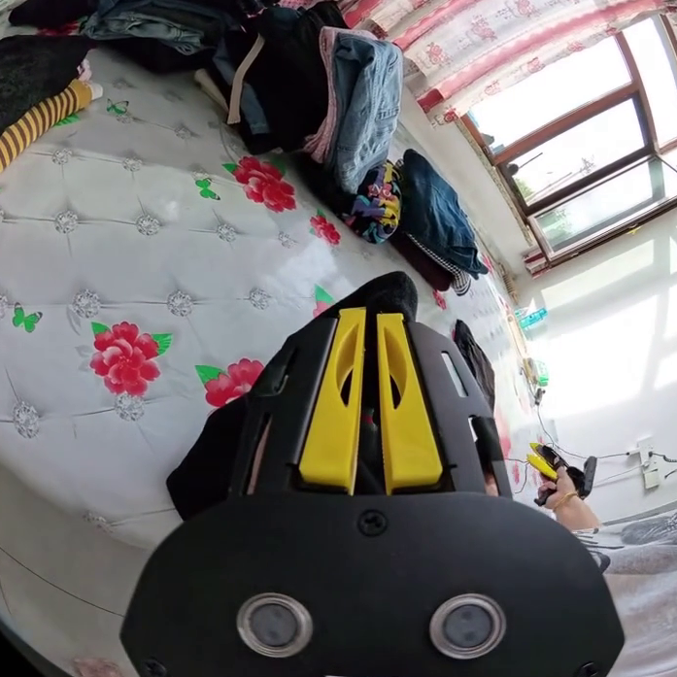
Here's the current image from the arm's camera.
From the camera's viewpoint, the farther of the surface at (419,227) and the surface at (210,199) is the surface at (419,227).
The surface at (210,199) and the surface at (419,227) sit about 0.498 m from each other.
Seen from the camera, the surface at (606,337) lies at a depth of 1.338 m.
